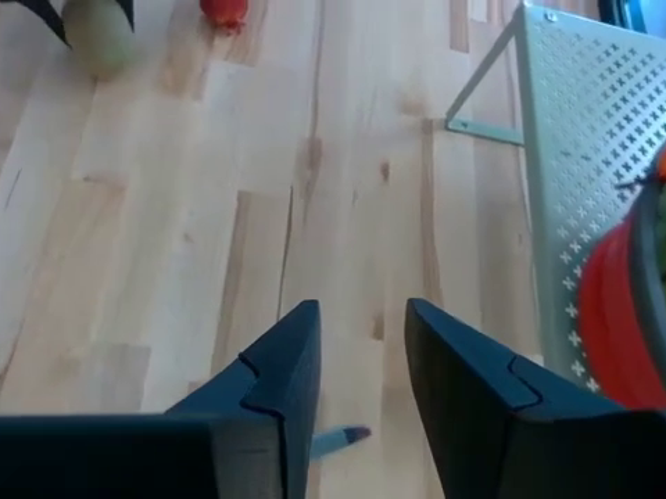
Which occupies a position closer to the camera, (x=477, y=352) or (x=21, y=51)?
(x=477, y=352)

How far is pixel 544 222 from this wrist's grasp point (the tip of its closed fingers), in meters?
0.201

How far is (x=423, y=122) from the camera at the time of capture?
17.44 inches

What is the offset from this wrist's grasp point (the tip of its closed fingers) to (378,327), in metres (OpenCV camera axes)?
(0.027, 0.045, 0.256)

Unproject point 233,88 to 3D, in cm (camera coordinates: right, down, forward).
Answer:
(-9.0, -14.6, 40.6)

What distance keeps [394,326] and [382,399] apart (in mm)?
59

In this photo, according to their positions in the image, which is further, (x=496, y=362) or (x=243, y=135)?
(x=243, y=135)

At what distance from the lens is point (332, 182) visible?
0.398m

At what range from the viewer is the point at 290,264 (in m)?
0.365

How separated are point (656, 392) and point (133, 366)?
0.991 ft

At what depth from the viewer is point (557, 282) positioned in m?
0.257

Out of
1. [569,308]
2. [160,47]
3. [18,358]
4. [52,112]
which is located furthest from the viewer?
[160,47]

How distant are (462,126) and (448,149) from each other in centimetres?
3.2

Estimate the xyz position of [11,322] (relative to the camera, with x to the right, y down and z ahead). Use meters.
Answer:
(-0.220, 0.050, 0.305)

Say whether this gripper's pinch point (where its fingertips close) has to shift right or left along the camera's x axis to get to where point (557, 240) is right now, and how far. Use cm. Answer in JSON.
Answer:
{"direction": "right", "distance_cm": 12.3}

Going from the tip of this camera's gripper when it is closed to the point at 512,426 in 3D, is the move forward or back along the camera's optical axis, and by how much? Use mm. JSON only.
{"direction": "back", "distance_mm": 52}

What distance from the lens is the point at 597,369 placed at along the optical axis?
22.8 centimetres

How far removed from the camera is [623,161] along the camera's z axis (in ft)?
0.983

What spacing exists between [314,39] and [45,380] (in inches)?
14.73

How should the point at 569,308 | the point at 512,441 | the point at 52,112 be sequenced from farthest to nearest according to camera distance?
the point at 52,112
the point at 569,308
the point at 512,441

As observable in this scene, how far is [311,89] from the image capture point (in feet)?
1.395

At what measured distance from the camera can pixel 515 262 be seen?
0.415m

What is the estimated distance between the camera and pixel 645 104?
1.059ft

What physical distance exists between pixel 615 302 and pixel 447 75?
1.102 feet

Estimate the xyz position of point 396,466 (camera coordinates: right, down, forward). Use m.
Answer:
(0.047, 0.161, 0.334)

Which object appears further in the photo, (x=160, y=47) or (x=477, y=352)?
(x=160, y=47)

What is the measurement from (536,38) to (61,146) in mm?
368
